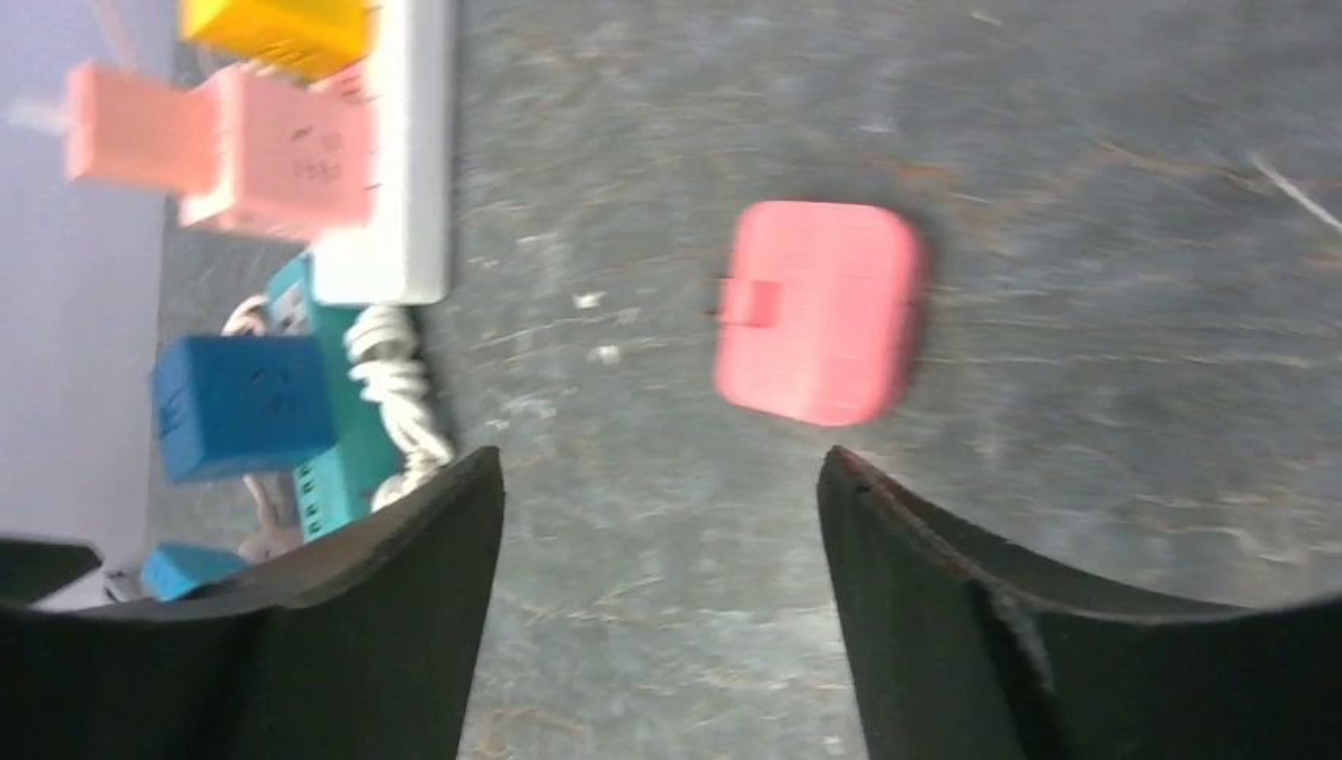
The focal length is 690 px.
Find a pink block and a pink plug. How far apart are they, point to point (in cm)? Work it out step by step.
Pink block: at (826, 257), depth ≈ 20.2 cm
Pink plug: at (249, 143), depth ≈ 28.0 cm
Gap in the image plane ≈ 22.8 cm
Depth gap = 28.0 - 20.2 = 7.8 cm
Total distance = sqrt(gap in the image plane^2 + depth gap^2) = sqrt(22.8^2 + 7.8^2) = 24.1 cm
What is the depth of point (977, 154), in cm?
19.3
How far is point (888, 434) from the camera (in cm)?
20.8
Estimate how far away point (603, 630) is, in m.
0.278
